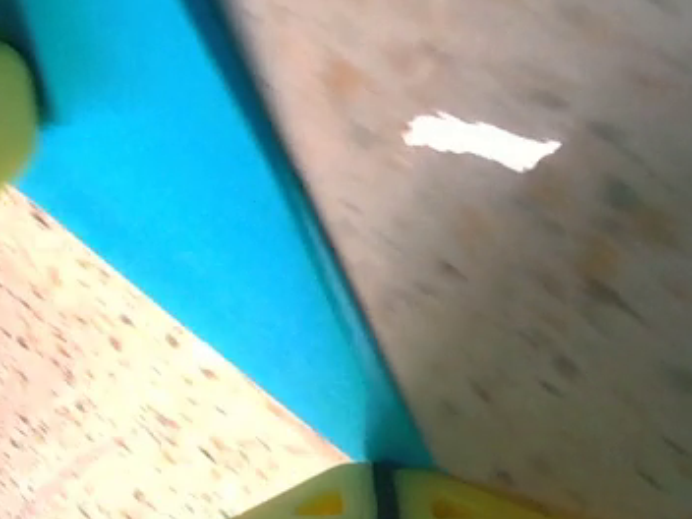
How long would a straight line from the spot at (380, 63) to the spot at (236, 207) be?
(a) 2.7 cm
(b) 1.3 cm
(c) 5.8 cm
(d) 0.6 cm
(a)
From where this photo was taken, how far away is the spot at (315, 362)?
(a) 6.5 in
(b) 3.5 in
(b)
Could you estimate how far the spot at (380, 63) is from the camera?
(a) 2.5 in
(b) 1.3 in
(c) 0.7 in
(a)
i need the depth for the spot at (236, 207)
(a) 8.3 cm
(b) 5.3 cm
(a)
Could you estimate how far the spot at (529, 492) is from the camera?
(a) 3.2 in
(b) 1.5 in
(a)
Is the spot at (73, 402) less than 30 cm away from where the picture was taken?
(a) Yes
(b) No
(a)
